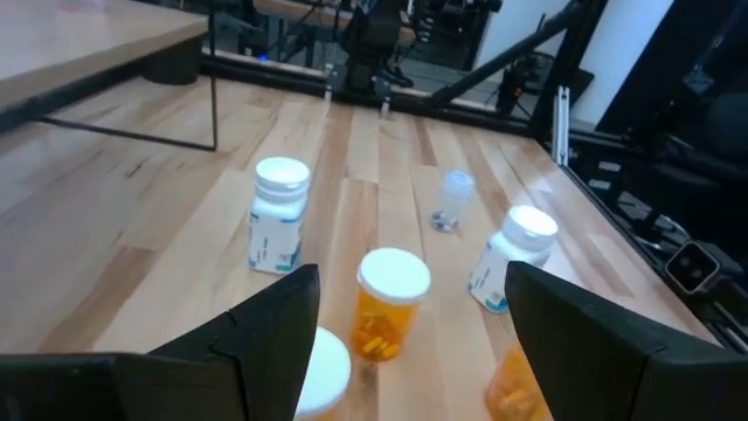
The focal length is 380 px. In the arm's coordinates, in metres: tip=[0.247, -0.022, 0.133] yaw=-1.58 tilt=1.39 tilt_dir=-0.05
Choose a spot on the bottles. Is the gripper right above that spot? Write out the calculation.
Bottles: pixel (389, 301)
Where the gripper would land: below the image
Offset right in the image ≈ 0.014 m
Offset up in the image ≈ 0.079 m
Image right, in the arm's axes = (cos(yaw), sin(yaw)) = (cos(-1.58), sin(-1.58)) = (-0.009, -1.000)
Image up, in the arm's axes = (-sin(yaw), cos(yaw)) = (1.000, -0.009)
Move = offset right × image right + offset up × image up = 0.014 × (-0.009, -1.000) + 0.079 × (1.000, -0.009) = (0.079, -0.015) m
Target = tip + move = (0.247, -0.022) + (0.079, -0.015) = (0.326, -0.037) m
Distance to move = √(0.079² + (-0.015)²) = 0.080 m
Lined up (within 0.02 m)? 0.080 ≥ 0.02, so no
